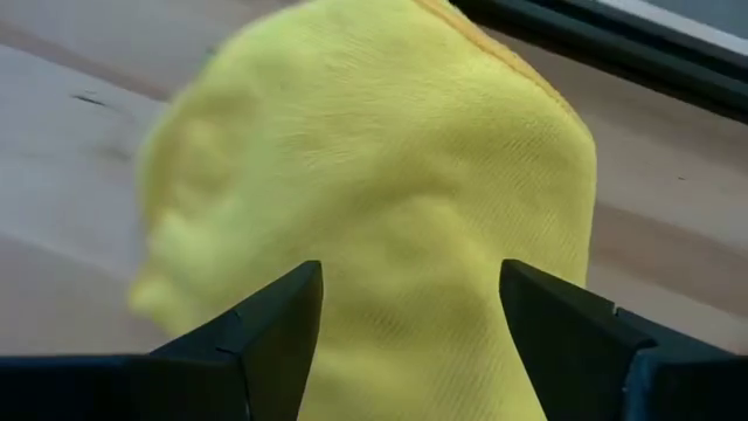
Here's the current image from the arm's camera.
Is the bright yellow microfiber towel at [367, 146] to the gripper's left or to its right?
left
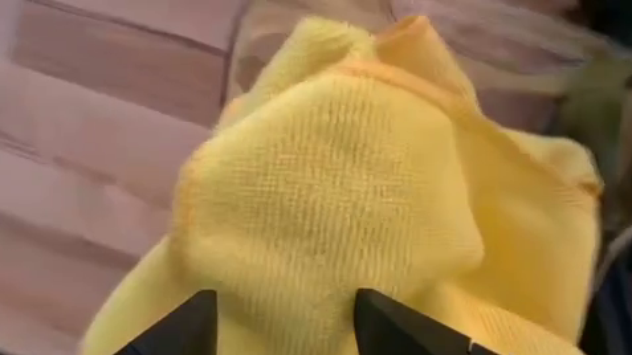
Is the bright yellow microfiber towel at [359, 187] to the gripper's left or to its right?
right
